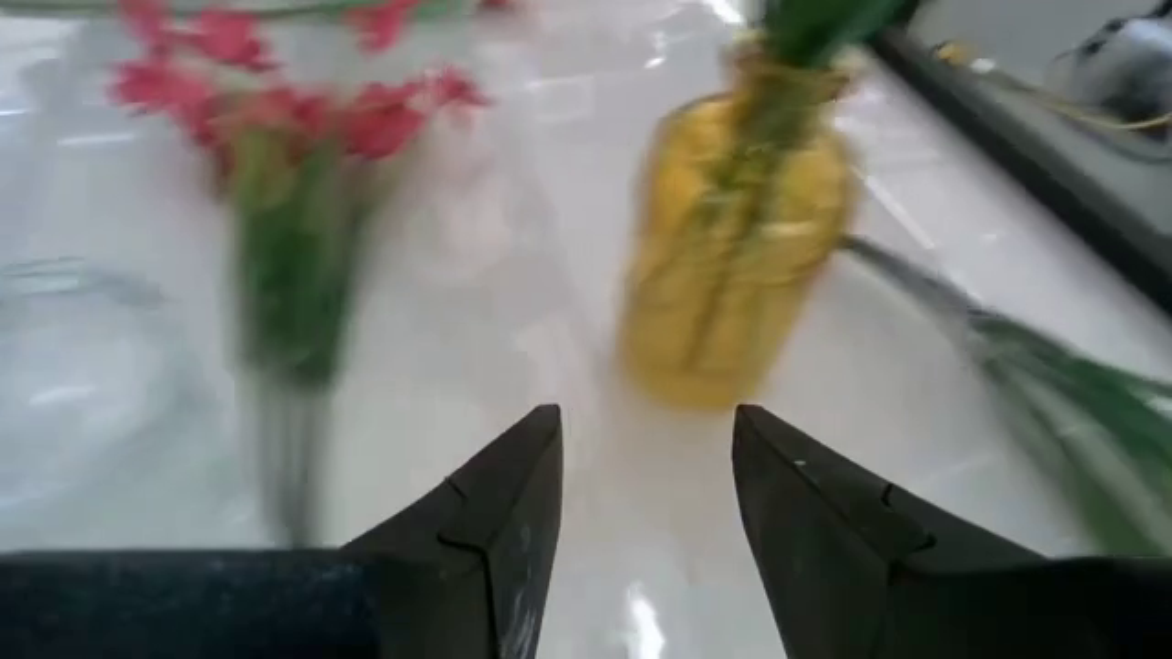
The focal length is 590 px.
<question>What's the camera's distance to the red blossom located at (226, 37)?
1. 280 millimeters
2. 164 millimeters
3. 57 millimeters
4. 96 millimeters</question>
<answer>1. 280 millimeters</answer>
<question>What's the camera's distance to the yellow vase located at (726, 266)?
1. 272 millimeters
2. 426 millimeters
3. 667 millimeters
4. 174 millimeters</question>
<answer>4. 174 millimeters</answer>
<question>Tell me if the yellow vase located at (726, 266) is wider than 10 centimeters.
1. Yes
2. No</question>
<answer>2. No</answer>
